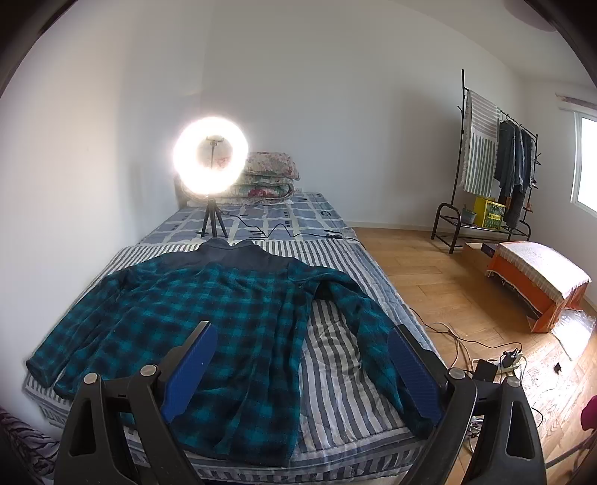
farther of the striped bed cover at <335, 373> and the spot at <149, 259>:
spot at <149, 259>
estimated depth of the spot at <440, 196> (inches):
75.3
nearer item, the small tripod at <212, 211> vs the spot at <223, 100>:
small tripod at <212, 211>
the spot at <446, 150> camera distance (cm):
169.0
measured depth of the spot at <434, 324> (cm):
89.6
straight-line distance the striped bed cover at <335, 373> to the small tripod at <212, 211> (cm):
69.7
